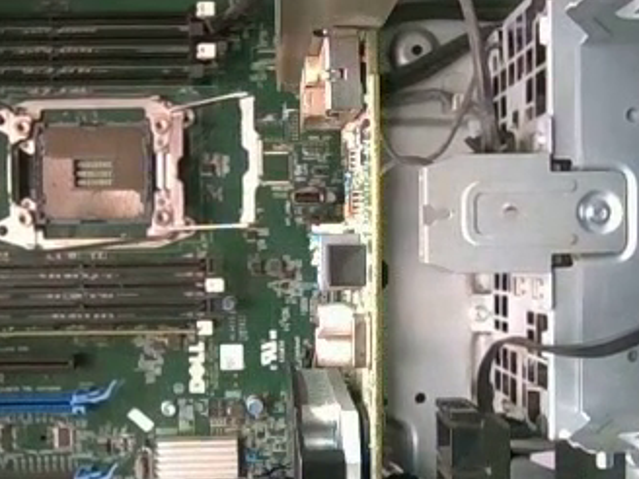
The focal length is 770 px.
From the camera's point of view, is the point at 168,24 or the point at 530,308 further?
the point at 168,24

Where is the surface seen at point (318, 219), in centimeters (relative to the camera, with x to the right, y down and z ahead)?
(-0.1, -1.0, 39.0)

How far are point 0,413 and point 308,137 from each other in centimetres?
21.3

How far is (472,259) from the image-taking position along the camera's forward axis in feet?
1.044

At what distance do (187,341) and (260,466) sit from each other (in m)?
0.075

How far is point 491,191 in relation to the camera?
0.319 meters

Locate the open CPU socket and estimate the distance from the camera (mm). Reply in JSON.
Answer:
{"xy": [98, 168], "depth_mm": 387}

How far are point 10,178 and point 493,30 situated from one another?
0.260 metres

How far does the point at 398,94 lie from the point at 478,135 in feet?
0.156

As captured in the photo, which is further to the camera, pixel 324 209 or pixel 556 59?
pixel 324 209

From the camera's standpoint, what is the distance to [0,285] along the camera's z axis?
382 millimetres

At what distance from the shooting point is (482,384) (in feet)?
1.340

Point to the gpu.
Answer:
(353, 382)

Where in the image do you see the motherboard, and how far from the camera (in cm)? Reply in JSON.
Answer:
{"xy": [256, 187], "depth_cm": 39.4}

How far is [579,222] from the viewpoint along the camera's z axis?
32.1 cm

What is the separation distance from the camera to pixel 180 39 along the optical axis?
0.387 meters

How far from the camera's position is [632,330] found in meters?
0.290

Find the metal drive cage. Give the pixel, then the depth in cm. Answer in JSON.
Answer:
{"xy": [626, 226], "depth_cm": 32.2}

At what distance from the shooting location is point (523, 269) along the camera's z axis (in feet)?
1.049

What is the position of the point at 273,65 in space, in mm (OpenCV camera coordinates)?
(-24, -89, 395)

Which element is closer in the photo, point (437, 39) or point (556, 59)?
point (556, 59)
